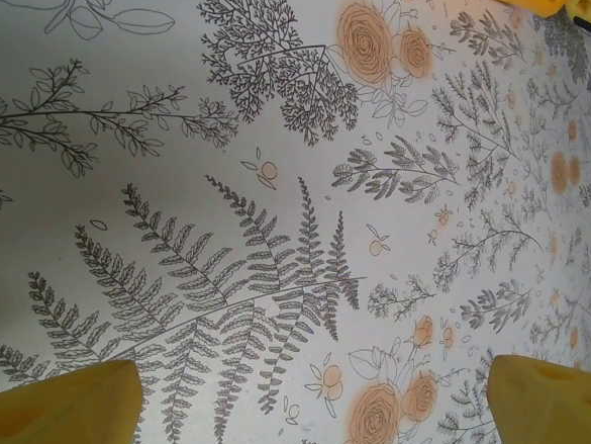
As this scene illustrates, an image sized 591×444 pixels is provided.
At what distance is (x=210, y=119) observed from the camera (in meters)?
0.149

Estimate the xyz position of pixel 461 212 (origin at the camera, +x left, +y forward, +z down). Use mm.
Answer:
(-108, 253, -6)

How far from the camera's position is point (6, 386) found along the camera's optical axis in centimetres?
11.1

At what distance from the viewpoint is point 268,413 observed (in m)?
0.163

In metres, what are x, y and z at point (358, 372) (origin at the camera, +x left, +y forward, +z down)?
(-0.031, 0.194, 0.075)

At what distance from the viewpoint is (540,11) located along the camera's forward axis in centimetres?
26.9

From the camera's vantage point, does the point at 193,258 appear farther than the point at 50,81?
Yes

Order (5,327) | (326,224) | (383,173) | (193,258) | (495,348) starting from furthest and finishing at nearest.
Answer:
(495,348)
(383,173)
(326,224)
(193,258)
(5,327)

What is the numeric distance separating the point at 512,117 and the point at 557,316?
0.188 meters

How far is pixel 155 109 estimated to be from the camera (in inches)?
5.39

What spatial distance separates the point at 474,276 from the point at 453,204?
2.14 inches

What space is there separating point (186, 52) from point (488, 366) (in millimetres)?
274

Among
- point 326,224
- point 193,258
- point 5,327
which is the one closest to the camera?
point 5,327

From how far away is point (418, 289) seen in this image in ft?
0.738

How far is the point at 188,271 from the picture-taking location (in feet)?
0.470

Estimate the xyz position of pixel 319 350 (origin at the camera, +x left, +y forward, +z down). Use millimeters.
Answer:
(-11, 180, 59)

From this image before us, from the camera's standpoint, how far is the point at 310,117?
178mm

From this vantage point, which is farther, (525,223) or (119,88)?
(525,223)

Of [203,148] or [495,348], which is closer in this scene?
[203,148]

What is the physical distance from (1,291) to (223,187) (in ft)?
0.249

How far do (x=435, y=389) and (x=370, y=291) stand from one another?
3.50 inches

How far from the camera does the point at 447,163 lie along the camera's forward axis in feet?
0.798

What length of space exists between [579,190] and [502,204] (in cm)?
16.5
